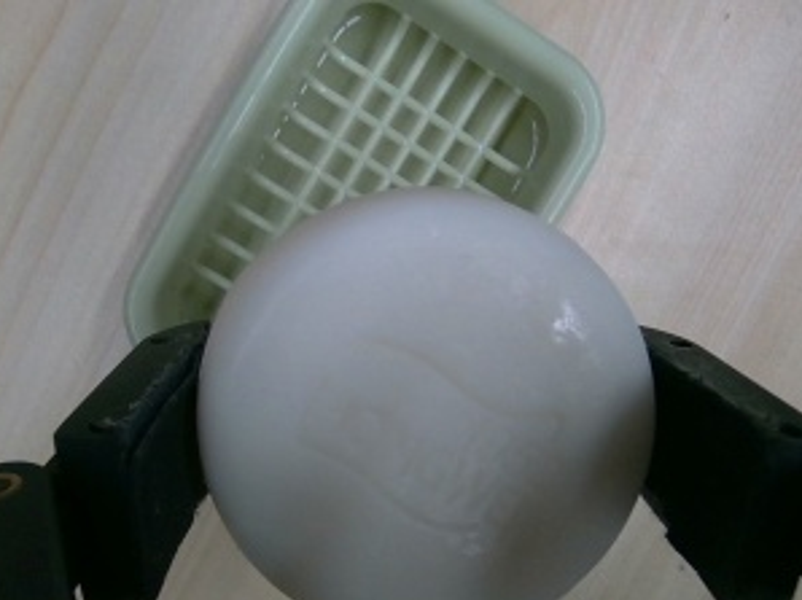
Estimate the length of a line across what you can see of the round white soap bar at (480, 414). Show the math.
True size ≈ 6.2 cm
Endpoints: (200, 414), (652, 414)
Apparent size = 652 − 200 = 452 px
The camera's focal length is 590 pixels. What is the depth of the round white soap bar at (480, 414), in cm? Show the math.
Distance = focal length × true size / apparent size = 590 × 6.2 / 452 = 8.1 cm
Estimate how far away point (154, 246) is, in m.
0.145
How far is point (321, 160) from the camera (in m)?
0.162
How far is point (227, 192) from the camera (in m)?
0.153
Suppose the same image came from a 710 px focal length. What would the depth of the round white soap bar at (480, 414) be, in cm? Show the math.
Distance = focal length × true size / apparent size = 710 × 6.2 / 452 = 9.7 cm
